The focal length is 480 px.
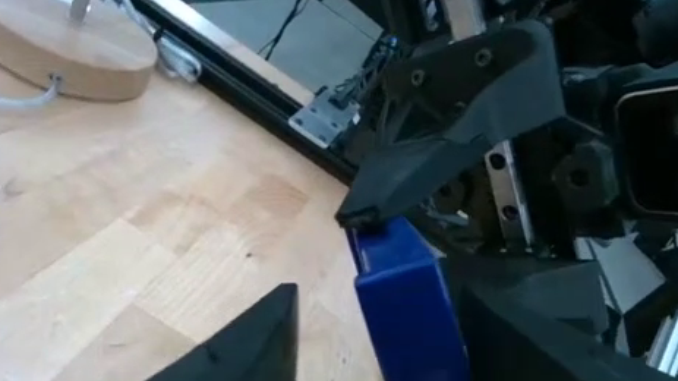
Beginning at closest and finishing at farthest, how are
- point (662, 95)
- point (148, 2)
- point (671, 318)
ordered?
point (662, 95)
point (671, 318)
point (148, 2)

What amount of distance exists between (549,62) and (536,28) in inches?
0.40

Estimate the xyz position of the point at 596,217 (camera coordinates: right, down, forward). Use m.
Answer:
(0.091, 0.010, 0.167)

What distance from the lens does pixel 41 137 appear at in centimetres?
32.4

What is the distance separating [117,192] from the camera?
0.323 meters

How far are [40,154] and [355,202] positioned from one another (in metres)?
0.277

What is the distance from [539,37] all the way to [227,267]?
0.250 m

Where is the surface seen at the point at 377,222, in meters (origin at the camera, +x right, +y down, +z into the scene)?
(0.009, 0.008, 0.117)

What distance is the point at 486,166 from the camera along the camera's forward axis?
6.74 inches

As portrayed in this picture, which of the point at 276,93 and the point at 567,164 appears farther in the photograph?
the point at 276,93

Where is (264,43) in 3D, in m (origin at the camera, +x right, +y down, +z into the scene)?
(-0.507, -0.990, 3.251)

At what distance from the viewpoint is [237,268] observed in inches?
12.95

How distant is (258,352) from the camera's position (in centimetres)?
7.1

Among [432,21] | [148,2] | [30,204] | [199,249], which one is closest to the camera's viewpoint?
[432,21]

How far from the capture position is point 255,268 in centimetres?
33.9

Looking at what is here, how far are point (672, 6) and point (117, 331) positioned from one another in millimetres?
293

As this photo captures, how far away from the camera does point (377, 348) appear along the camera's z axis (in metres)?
0.089

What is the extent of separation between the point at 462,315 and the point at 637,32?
0.543 ft

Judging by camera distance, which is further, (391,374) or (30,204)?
(30,204)

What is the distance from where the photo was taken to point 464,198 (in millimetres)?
190

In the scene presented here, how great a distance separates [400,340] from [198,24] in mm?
625

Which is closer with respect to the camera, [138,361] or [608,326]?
[608,326]

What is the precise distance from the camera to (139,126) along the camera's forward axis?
1.294 ft
